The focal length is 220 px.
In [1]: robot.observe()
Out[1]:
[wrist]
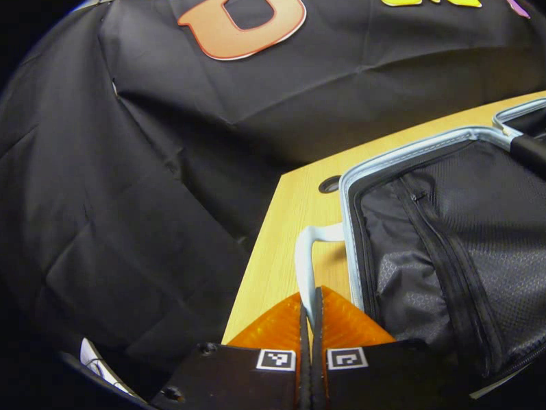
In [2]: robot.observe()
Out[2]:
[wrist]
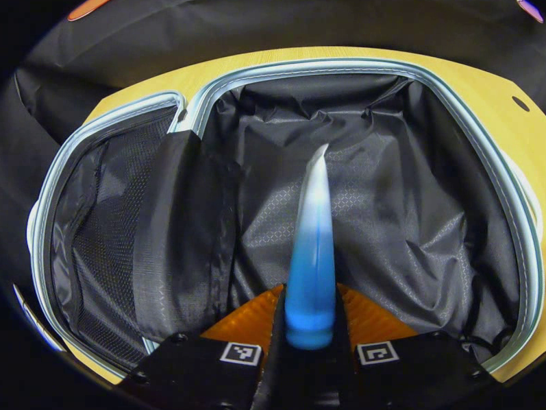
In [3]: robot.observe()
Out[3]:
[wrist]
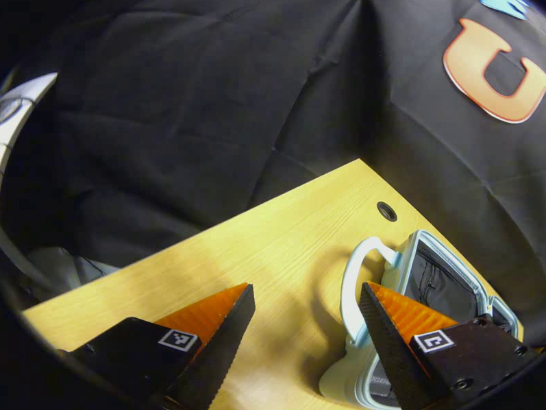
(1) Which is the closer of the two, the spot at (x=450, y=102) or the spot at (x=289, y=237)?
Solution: the spot at (x=289, y=237)
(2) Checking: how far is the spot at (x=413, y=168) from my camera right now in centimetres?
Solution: 49.1 cm
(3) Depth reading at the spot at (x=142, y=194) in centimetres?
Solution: 64.1 cm
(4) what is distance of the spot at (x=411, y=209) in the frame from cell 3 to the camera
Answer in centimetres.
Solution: 50.4 cm
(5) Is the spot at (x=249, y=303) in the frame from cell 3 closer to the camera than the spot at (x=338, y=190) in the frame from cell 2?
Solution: yes
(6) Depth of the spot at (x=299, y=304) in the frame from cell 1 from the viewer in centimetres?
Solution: 12.0 cm
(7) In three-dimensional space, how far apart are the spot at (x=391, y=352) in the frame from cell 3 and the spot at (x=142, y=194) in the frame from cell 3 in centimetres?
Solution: 76.3 cm
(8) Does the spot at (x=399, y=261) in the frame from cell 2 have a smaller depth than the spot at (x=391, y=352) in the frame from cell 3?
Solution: no
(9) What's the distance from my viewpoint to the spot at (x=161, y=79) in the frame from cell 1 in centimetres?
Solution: 43.3 cm
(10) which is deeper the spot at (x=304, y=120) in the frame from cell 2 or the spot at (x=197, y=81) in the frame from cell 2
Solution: the spot at (x=197, y=81) in the frame from cell 2
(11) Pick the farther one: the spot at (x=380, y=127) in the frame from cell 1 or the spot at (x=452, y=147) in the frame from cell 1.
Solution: the spot at (x=380, y=127) in the frame from cell 1
